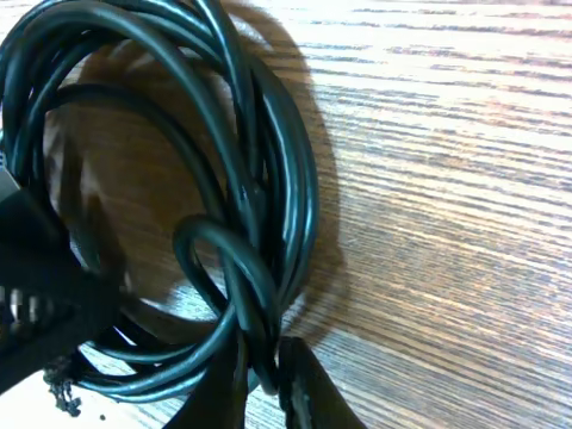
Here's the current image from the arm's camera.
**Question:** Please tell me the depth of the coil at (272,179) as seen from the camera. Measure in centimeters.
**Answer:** Approx. 9.9 centimeters.

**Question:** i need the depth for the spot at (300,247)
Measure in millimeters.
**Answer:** Approx. 99 millimeters.

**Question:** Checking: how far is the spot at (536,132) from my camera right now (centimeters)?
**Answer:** Approx. 8.4 centimeters.

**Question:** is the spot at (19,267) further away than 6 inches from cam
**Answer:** No.

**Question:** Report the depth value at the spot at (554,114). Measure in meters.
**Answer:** Approx. 0.082 meters.

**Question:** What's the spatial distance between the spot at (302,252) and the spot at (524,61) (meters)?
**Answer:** Approx. 0.065 meters.

